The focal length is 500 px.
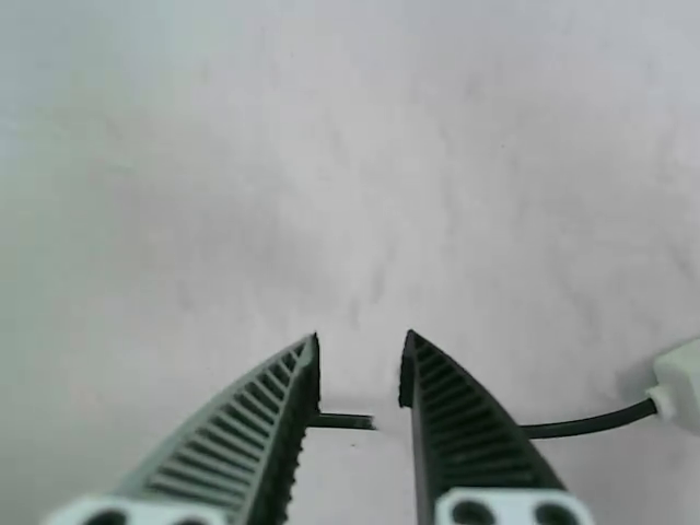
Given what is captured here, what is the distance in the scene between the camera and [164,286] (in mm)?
177

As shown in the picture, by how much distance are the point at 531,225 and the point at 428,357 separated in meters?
0.077

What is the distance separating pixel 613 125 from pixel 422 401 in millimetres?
124

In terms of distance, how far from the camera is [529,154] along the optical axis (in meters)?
0.172

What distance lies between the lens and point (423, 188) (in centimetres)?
17.4

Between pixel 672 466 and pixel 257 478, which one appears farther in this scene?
pixel 672 466

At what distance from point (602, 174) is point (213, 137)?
0.441 ft

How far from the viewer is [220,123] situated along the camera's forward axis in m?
0.175

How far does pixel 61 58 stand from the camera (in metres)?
0.176

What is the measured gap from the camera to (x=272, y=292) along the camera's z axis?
0.176 meters

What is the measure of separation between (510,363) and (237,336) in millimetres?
96

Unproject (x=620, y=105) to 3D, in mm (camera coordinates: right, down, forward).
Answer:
(95, -51, 168)

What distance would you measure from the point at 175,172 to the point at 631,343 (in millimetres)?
170

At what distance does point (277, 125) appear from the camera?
0.174m

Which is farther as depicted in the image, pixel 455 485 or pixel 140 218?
pixel 140 218

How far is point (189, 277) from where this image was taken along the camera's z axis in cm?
17.7

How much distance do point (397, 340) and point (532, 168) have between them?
7.5 cm

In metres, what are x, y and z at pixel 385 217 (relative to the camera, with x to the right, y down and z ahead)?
(0.016, -0.014, 0.174)

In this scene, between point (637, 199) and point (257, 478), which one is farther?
point (637, 199)

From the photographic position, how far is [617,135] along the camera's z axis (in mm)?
169

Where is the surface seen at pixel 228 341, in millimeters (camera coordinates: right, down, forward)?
(-40, 30, 177)
